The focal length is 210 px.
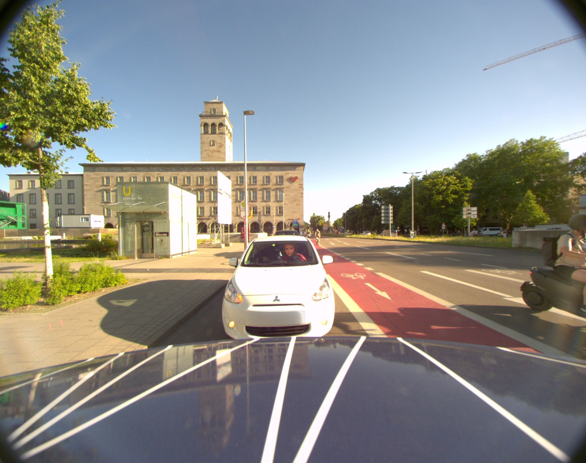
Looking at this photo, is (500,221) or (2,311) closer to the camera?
(2,311)

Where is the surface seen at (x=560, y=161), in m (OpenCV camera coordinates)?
(66.72, -18.13, 51.60)

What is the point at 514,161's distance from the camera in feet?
174

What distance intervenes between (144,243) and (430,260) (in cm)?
1578

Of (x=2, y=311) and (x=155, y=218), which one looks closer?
(x=2, y=311)

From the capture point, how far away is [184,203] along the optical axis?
42.5 ft

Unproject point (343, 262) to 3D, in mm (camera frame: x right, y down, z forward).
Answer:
(2532, 1483, 10615)

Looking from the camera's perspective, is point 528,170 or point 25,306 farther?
point 528,170

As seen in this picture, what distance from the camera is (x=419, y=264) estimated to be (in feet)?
31.1

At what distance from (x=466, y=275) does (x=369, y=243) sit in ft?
52.6

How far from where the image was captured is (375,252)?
47.1 feet

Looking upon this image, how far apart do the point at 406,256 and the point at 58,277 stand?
1466cm

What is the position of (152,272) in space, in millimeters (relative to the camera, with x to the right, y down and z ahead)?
(-5645, 1523, 8219)

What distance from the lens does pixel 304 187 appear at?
56.0 meters

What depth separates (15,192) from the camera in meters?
58.0

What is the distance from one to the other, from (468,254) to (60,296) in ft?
56.2

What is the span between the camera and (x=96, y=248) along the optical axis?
13653 mm

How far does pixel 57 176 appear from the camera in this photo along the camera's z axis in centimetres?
511

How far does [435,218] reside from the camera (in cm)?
5078

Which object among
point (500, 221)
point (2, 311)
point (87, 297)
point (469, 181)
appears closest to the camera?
point (2, 311)

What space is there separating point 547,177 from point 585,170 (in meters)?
5.54

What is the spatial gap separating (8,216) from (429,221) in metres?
96.5

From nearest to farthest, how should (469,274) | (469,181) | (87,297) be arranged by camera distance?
1. (87,297)
2. (469,274)
3. (469,181)
